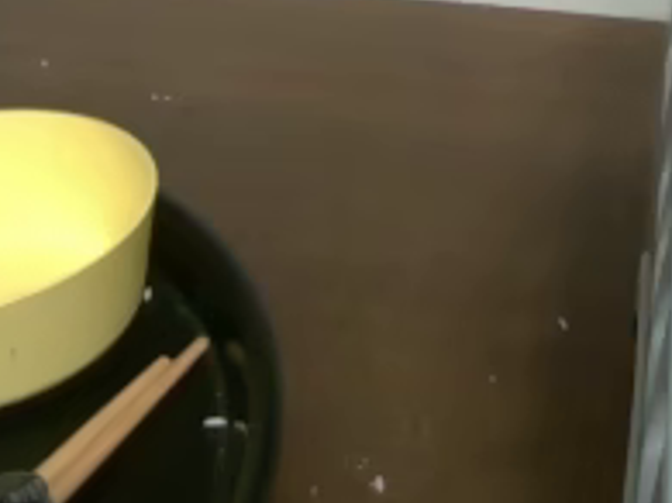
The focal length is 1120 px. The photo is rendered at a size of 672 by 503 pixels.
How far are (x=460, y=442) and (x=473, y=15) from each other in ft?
1.063

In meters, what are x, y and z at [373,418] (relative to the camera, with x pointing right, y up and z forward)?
(0.013, -0.051, 0.360)

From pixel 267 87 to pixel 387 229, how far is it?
0.136 meters

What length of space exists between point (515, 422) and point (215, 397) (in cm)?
9.2

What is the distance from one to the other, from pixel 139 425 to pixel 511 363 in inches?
4.54

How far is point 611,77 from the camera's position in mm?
541

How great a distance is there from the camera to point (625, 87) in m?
0.530

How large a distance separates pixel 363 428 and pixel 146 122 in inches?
8.87

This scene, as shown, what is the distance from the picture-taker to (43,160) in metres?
0.424

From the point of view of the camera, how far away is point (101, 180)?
0.412 meters

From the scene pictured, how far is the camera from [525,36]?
585mm

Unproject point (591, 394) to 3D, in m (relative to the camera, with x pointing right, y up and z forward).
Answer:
(0.082, -0.046, 0.358)

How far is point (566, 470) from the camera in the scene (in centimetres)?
33.3

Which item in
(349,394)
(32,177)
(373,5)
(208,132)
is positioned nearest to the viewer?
(349,394)

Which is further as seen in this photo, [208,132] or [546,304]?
[208,132]

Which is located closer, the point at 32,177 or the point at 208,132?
the point at 32,177

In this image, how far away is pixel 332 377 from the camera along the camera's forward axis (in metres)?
0.377

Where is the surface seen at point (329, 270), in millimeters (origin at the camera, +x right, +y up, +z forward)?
(-1, -7, 425)

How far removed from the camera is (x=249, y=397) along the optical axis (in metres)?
0.342

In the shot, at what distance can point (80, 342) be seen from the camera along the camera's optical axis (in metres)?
0.365

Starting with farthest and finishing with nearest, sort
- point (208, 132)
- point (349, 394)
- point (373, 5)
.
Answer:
point (373, 5) > point (208, 132) > point (349, 394)

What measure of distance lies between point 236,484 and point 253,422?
1.9cm
